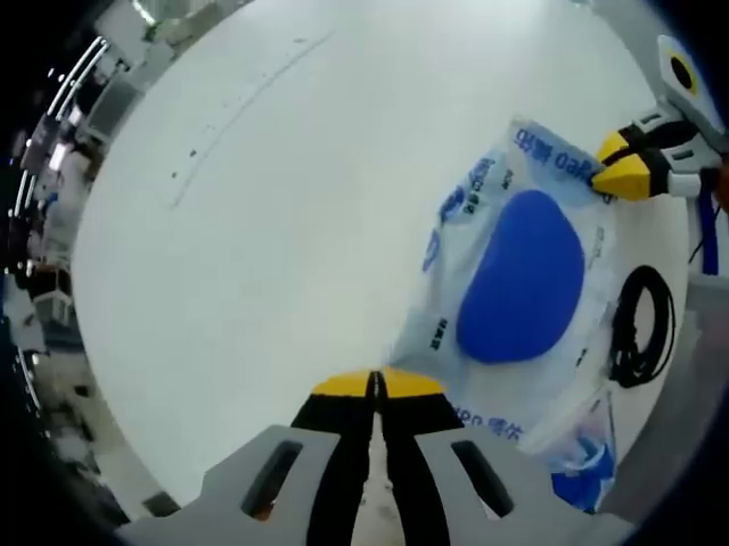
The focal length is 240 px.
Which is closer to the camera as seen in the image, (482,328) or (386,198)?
(482,328)

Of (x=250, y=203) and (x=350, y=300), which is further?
(x=250, y=203)

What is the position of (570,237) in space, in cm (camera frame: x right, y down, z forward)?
(12.6, -2.0, 11.8)

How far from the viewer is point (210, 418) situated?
0.14 meters

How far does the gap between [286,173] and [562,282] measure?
0.668 feet

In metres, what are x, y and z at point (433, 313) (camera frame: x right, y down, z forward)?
(0.032, 0.025, 0.129)

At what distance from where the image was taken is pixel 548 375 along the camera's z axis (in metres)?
0.11

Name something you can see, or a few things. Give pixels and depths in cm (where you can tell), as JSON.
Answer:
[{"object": "coiled black cable", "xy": [643, 325]}, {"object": "small blue packet", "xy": [586, 456]}, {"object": "clear plastic bag", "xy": [518, 278]}, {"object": "white table", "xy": [284, 228], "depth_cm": 15.7}]

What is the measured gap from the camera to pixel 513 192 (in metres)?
0.13

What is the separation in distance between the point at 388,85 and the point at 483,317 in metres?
0.20

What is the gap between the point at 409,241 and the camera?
143 mm

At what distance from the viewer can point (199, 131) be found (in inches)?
7.65

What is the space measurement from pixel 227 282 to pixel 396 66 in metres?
0.24

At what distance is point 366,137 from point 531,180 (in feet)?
0.40

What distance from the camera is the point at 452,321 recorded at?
0.13 meters

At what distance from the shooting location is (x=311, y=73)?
18.1 cm

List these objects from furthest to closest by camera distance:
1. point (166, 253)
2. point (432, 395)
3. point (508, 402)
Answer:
1. point (166, 253)
2. point (508, 402)
3. point (432, 395)

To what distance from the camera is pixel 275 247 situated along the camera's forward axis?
0.16 metres
